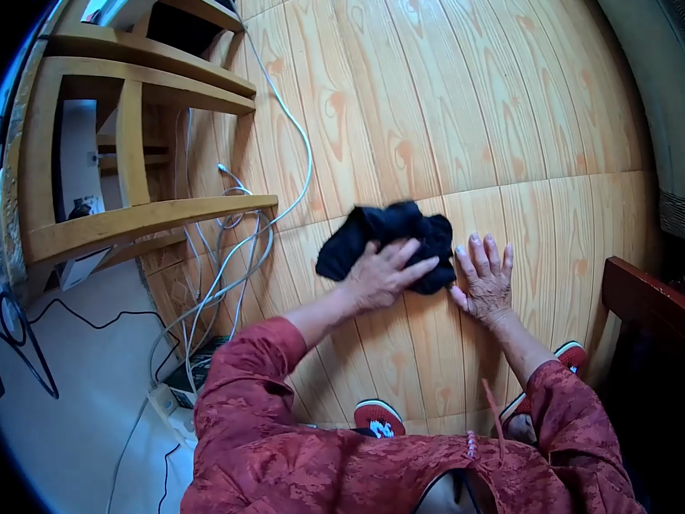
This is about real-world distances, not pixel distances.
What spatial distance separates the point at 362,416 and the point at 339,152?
552 millimetres

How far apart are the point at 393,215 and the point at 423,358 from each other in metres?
0.298

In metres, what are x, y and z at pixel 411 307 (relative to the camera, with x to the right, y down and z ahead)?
(0.125, 0.092, 0.469)

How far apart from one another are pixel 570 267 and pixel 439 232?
0.287 metres

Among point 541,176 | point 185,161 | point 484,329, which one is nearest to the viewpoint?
point 541,176

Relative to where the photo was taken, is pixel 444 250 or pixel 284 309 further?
pixel 284 309

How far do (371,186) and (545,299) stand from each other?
0.398 m

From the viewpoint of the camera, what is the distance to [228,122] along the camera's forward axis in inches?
18.15

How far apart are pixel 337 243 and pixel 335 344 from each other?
21.4 centimetres

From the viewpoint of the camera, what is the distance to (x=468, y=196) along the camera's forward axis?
0.394 metres

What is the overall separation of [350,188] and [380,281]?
164 millimetres

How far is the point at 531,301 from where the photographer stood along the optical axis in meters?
0.407

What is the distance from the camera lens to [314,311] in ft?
1.282

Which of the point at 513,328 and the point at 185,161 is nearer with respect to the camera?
the point at 513,328

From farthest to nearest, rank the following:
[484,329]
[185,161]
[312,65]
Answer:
[185,161], [484,329], [312,65]

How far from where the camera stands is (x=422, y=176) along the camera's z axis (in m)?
0.404

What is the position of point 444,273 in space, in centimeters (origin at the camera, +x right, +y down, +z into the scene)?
(16.8, 2.8, 41.6)

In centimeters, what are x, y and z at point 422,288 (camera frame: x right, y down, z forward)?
(13.1, 5.3, 42.3)

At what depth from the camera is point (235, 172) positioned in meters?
0.487

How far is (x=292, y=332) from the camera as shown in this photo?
1.172ft

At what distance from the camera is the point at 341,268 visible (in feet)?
1.532

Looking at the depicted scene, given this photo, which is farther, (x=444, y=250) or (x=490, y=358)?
(x=490, y=358)

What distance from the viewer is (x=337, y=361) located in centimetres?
54.1
